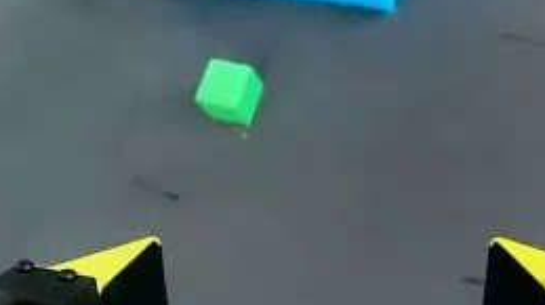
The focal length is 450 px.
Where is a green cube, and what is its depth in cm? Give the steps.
Location: (230, 85)
Endpoints: (200, 81), (259, 101)
Size in the image = √((259 - 200)² + (101 - 81)²) = 62 px
Real size ≈ 4.1 cm
Depth = focal length · real size / size in the image = 450 · 4.1 / 62 = 29.8 cm
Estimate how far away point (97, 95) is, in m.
0.32
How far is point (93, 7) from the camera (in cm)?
37.1
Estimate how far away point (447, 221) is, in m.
0.24
